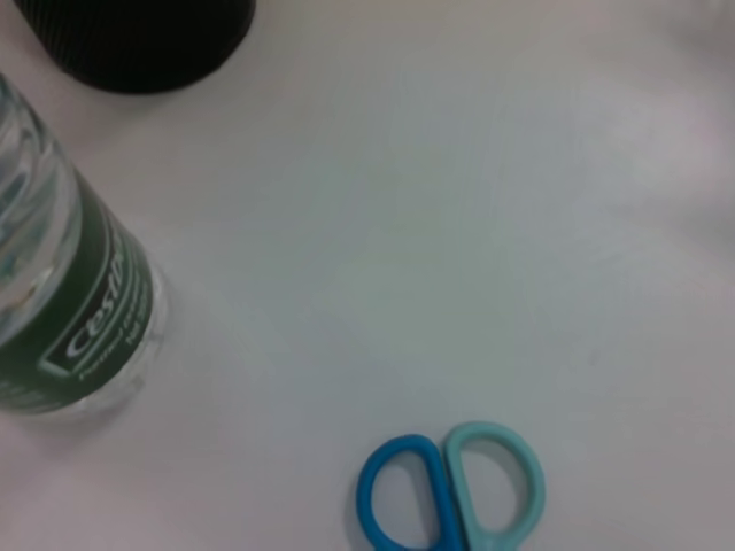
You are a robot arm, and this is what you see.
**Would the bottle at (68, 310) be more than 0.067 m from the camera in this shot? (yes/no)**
Yes.

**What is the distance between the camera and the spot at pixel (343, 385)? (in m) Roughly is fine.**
Around 0.21 m.

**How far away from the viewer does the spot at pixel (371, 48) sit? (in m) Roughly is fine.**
Around 0.25 m.

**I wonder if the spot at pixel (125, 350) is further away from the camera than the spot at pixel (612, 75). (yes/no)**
No.

